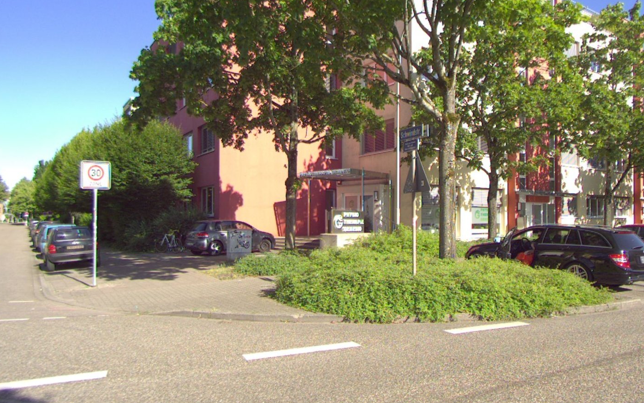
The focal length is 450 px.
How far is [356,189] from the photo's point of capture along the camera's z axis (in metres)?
24.5

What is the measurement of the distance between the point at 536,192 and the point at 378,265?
73.9 feet

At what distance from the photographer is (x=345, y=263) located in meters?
8.86

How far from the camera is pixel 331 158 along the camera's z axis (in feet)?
90.2

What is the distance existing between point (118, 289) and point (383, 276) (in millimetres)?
6264

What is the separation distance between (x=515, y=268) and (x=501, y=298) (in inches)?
82.0

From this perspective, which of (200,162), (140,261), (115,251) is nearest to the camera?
(140,261)

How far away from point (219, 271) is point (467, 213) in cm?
1688

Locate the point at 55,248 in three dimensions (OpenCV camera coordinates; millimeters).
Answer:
(-8709, 1480, 14821)

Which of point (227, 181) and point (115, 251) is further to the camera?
point (227, 181)

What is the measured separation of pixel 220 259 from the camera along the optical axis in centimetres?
1530

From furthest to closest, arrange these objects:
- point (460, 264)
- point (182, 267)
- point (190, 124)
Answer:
point (190, 124), point (182, 267), point (460, 264)

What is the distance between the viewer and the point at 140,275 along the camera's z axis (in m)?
12.4

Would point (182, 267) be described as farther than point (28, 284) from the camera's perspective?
Yes

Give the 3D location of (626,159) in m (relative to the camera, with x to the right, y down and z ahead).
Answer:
(19.96, -2.64, 29.79)

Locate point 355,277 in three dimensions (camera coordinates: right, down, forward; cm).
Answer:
(60, 129, 798)

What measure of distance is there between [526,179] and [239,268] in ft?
70.0

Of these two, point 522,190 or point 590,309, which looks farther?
point 522,190

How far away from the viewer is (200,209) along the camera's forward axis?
87.0ft

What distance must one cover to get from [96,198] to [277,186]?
31.2 feet

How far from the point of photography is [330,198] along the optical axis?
2771cm

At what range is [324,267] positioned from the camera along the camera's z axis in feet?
30.2

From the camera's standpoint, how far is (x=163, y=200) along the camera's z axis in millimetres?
24561
